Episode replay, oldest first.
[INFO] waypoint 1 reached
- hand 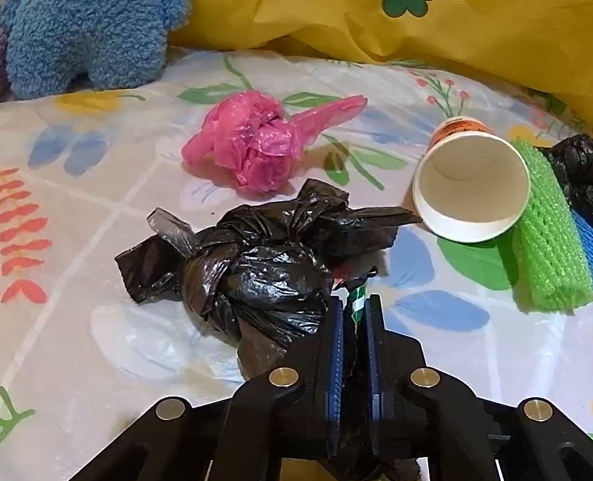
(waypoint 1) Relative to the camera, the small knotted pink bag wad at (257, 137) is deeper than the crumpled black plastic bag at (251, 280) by 0.063 m.
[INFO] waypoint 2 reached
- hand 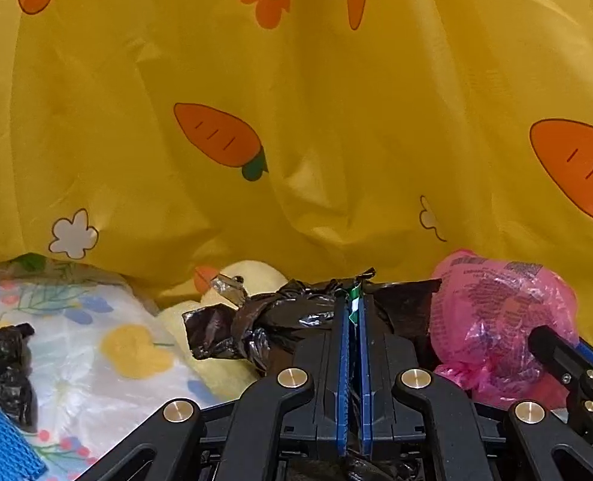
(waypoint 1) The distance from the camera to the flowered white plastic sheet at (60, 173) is 0.204 m.
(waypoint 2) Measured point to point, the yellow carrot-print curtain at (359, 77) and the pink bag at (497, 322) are 0.314 m apart.
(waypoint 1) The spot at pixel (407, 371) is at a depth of 0.081 m.
